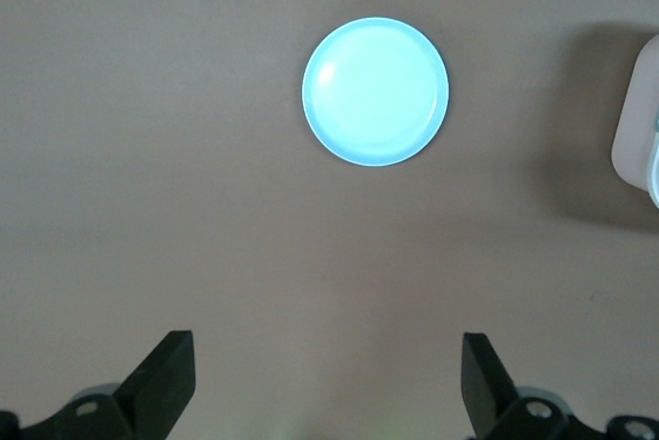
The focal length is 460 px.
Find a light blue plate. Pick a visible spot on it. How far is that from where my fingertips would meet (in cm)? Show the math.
Where the fingertips would meet: pixel (327, 358), depth: about 16.4 cm
Light blue plate: pixel (374, 81), depth: about 58.7 cm
Ahead = object depth - fingertip depth = 58.7 - 16.4 = 42.3 cm
Right of the fingertips: about 3.4 cm
Down from the fingertips: about -19.7 cm
Distance = sqrt(ahead^2 + right^2 + down^2) = sqrt(42.3^2 + 3.4^2 + (-19.7)^2) = 46.8 cm
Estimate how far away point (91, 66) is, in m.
0.61
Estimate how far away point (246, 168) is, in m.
0.62
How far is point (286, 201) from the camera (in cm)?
62.9
